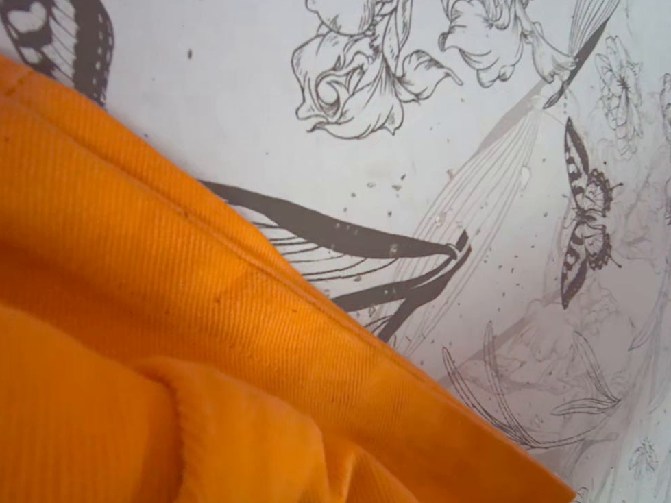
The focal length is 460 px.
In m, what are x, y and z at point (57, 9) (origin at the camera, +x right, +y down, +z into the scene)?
(-0.064, -0.052, 0.111)

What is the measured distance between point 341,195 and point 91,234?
0.255 ft

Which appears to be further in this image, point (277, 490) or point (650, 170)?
point (650, 170)

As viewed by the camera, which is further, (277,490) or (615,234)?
(615,234)

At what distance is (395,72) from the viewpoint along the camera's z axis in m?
0.173

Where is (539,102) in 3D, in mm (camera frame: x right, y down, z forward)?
(95, -64, 226)

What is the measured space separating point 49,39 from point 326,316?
9.3 centimetres

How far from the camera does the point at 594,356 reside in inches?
9.67

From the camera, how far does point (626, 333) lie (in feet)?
0.882

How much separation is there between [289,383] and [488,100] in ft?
0.468

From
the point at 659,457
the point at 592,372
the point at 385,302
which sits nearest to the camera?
the point at 385,302

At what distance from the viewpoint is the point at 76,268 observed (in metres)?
0.103

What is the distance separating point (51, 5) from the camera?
4.35 inches

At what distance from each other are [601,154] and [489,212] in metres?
0.104

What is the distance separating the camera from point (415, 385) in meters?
0.150

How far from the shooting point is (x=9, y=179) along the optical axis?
0.313ft

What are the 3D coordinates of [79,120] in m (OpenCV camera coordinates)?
(-0.058, -0.027, 0.106)

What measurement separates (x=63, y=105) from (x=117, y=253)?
3.2 cm

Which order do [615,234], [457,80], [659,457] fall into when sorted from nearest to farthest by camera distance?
1. [457,80]
2. [615,234]
3. [659,457]

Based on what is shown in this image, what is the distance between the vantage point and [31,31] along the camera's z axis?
108 mm

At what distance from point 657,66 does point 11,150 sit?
35.3 cm

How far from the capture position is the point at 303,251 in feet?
0.474

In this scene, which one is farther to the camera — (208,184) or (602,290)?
(602,290)
